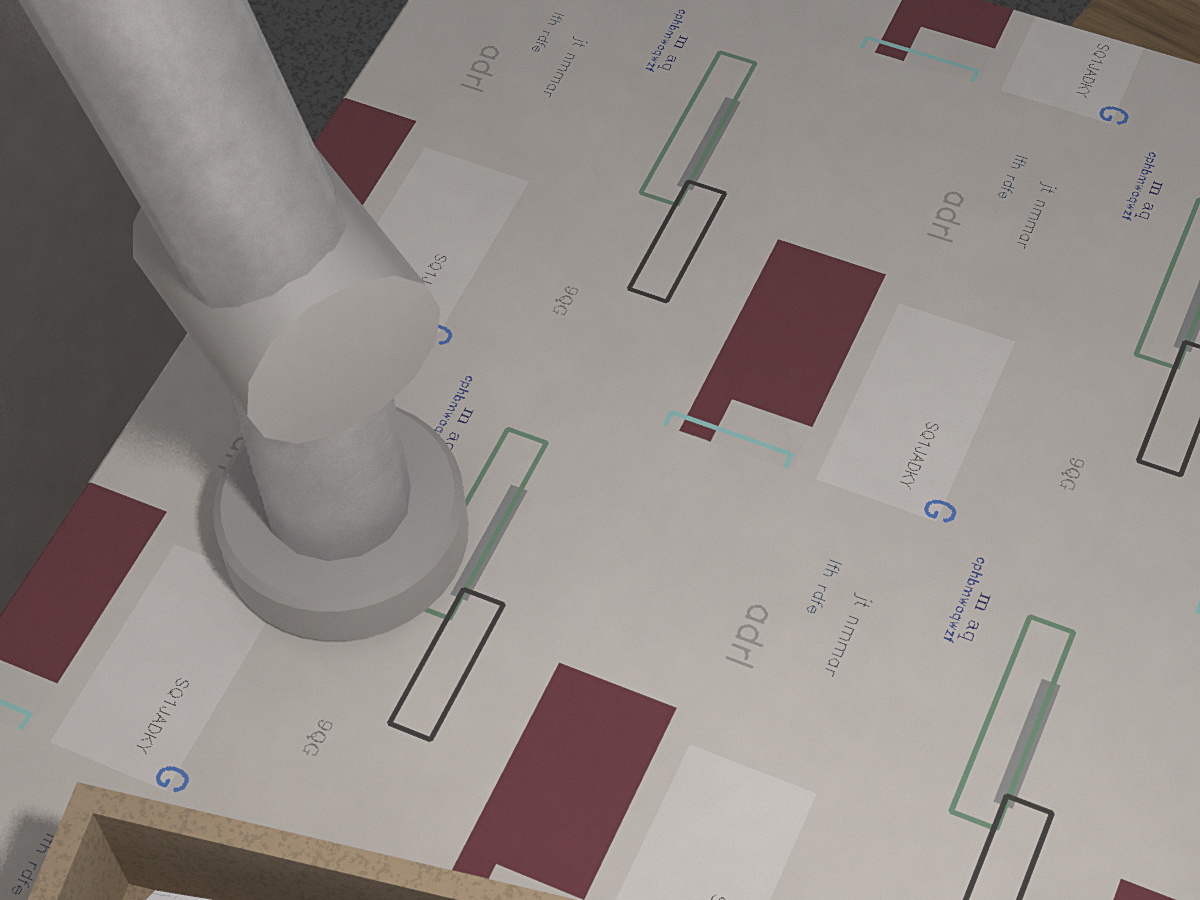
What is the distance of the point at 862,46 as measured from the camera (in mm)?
1284

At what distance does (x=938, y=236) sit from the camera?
3.977 ft

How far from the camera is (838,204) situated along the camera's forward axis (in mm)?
1226

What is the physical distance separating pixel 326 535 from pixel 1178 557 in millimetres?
389

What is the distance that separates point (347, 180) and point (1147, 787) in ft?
1.669

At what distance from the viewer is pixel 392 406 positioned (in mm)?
1038

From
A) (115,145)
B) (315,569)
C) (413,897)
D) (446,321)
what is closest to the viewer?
(115,145)

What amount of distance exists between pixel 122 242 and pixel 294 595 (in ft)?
2.143

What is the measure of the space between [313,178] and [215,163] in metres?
0.060

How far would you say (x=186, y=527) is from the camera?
113.5 cm

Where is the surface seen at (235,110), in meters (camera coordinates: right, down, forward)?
(-0.125, -0.116, 0.826)

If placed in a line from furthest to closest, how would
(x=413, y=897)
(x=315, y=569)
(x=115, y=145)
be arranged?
(x=315, y=569)
(x=413, y=897)
(x=115, y=145)

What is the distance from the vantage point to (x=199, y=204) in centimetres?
85.7

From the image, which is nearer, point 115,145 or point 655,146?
point 115,145

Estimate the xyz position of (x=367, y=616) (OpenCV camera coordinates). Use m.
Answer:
(-0.104, 0.075, 1.079)

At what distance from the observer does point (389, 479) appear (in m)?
1.057

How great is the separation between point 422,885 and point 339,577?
6.94 inches

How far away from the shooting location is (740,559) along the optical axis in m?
1.113

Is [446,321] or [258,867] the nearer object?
[258,867]

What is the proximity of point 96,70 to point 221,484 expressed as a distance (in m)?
0.347

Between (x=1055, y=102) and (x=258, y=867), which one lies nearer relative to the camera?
(x=258, y=867)

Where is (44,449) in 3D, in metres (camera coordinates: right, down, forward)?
(-0.382, 0.000, 1.655)

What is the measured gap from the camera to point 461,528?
1.100 meters
